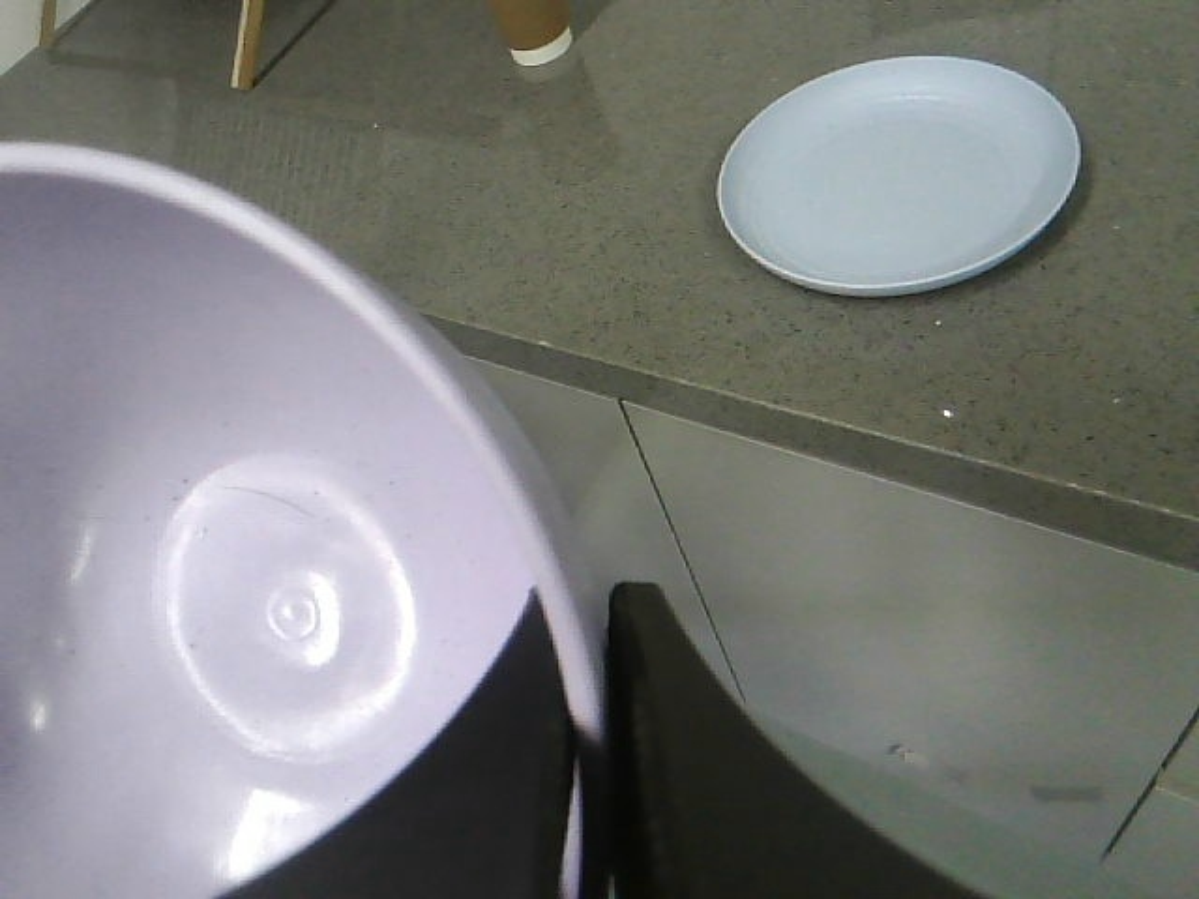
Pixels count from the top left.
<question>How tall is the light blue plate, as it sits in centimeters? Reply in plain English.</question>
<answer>It stands 2.7 cm high.</answer>
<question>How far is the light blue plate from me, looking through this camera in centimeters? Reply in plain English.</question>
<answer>Roughly 62.6 cm.</answer>
